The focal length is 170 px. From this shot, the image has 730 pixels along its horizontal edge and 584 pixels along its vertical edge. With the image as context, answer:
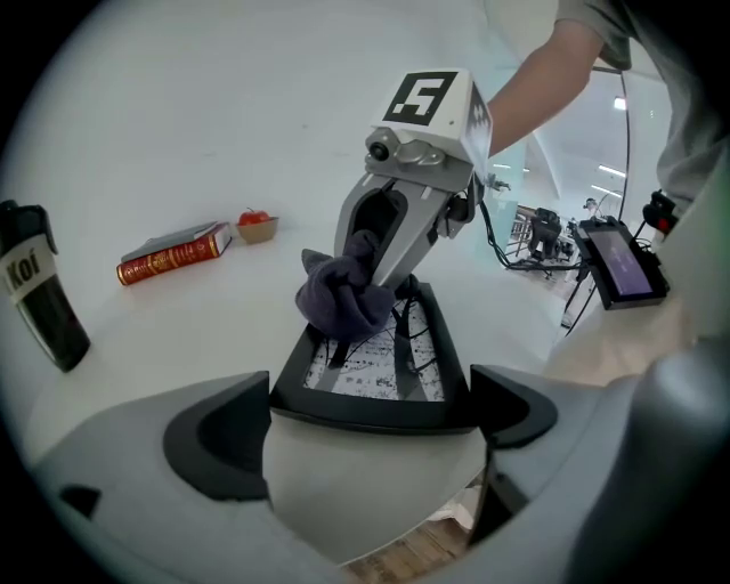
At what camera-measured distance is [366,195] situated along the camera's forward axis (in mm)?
155

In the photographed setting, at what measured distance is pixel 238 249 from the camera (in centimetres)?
34.5

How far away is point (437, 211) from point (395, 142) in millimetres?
70

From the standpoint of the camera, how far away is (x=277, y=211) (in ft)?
1.50

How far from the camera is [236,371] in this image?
10.8 centimetres

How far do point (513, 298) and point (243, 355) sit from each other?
1.101ft

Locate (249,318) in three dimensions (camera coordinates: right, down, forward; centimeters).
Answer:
(-12.3, 2.9, 15.9)

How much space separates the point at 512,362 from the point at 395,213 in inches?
7.03

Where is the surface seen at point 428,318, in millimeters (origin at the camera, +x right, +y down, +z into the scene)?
(56, 25, 151)

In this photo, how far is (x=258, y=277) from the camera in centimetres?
23.4

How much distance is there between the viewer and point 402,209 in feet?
0.43

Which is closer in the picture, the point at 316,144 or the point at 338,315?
the point at 338,315

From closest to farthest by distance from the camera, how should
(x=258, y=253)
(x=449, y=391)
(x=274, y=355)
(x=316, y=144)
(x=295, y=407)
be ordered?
1. (x=295, y=407)
2. (x=449, y=391)
3. (x=274, y=355)
4. (x=258, y=253)
5. (x=316, y=144)

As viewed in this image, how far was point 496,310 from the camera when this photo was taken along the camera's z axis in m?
0.18

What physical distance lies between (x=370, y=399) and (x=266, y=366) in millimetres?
82

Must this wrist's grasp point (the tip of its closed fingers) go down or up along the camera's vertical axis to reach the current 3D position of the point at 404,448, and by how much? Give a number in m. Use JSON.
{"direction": "down", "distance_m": 0.036}

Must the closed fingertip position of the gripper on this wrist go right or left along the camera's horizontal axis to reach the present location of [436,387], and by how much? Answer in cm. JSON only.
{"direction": "right", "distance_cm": 3.4}

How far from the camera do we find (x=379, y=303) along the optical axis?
122 millimetres

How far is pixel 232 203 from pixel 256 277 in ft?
1.15

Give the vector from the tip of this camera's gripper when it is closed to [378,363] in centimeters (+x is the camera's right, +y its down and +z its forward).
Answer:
(0.0, -0.2, 0.8)

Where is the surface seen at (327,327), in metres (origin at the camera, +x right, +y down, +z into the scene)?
(-0.026, 0.025, 0.112)

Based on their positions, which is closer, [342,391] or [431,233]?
[342,391]

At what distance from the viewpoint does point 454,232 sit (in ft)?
0.61

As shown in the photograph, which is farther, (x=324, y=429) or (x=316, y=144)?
(x=316, y=144)

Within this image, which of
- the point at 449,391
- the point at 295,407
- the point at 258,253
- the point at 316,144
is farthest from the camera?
the point at 316,144

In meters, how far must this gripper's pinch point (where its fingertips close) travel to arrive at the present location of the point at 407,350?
0.03

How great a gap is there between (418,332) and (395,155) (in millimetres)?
151
